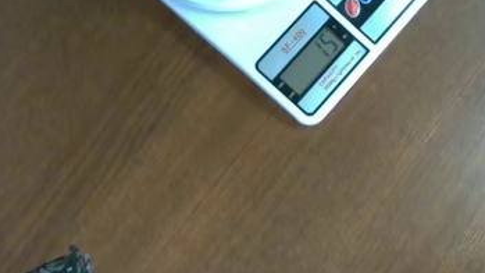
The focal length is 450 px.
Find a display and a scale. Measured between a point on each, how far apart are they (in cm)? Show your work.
Display: pixel (323, 50), depth ≈ 33.1 cm
Scale: pixel (303, 21), depth ≈ 33.1 cm
Offset across the image ≈ 2.6 cm
Depth offset = 33.1 − 33.1 = 0.0 cm
Distance = √(offset across the image² + depth offset²) = √(2.6² + 0.0²) = 2.6 cm
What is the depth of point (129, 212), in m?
0.326
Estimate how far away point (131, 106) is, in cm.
33.8
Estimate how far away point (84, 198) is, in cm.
32.6
